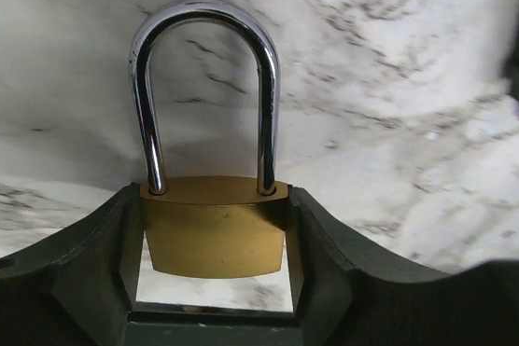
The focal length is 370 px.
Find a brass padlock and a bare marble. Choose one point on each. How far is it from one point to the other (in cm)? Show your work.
Brass padlock: at (212, 227), depth ≈ 13.7 cm
Bare marble: at (390, 15), depth ≈ 12.2 cm
Gap in the image plane ≈ 9.6 cm
Depth gap = 13.7 − 12.2 = 1.5 cm
Total distance = √(gap in the image plane² + depth gap²) = √(9.6² + 1.5²) = 9.7 cm
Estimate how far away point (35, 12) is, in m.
0.097
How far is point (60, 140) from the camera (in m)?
0.128
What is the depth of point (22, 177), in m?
0.136
